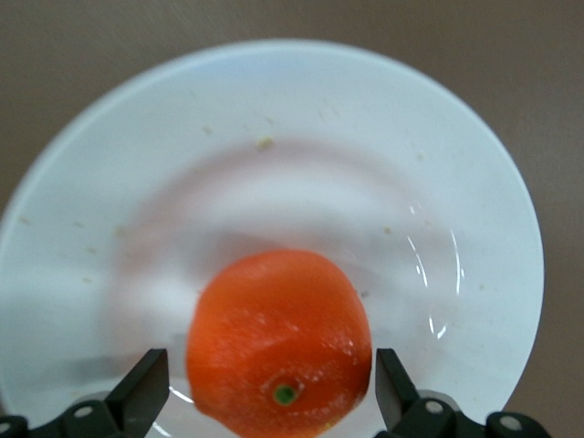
What depth would a depth sensor at the camera report for the point at 293,20 (centimeters)? A rough figure will do. Write numbers in words.
fourteen centimetres
Where in the image can you see a white plate? Write "absent" for anything that's not in the picture.
274,128
Could you figure out which of the point at 90,183 and the point at 471,58 is farther away?
the point at 471,58
